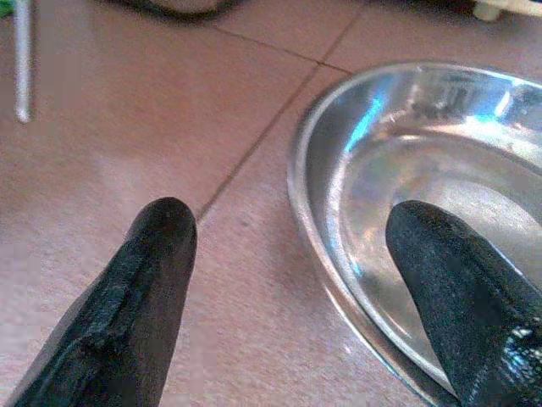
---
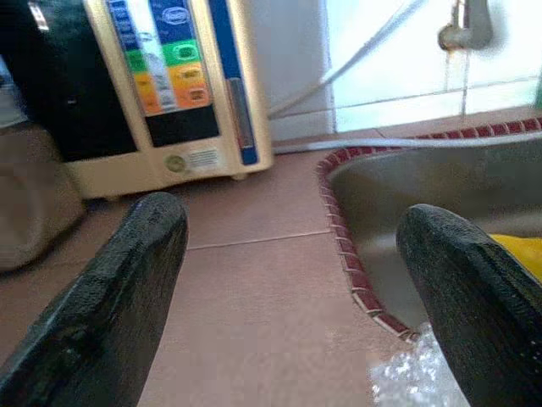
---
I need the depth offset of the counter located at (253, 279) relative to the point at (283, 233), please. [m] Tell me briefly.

Roughly -0.048 meters.

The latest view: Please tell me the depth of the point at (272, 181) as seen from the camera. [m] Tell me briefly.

Around 0.396 meters.

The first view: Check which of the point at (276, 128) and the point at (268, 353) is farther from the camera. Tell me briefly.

I'd go with the point at (276, 128).

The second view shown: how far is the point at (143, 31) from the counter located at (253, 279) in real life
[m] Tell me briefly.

I'd say 0.238 meters.

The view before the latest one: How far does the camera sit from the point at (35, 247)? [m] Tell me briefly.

0.127 meters from the camera.

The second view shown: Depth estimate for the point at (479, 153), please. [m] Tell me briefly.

The depth is 0.435 meters.

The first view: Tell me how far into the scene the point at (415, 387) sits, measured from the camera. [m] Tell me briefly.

Around 0.097 meters.

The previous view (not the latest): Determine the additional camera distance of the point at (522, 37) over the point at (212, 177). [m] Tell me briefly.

0.103 meters more distance.

